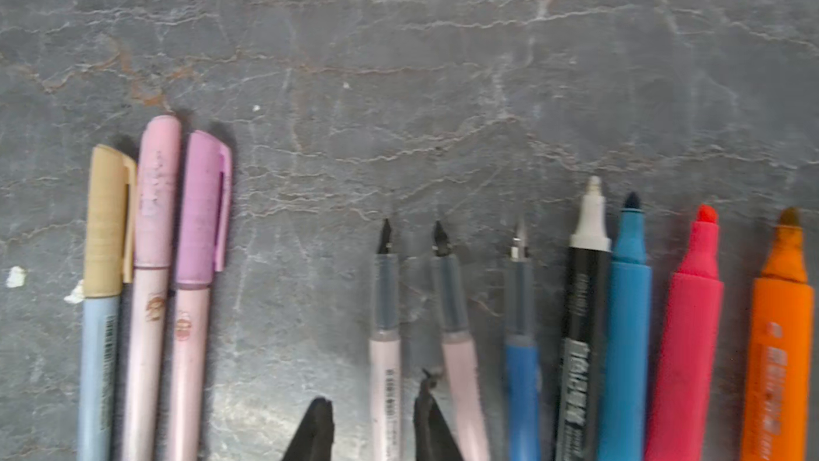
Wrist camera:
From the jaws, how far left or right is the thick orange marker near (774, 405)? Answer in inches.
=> 6 to the right
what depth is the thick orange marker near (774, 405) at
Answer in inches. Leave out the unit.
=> 5
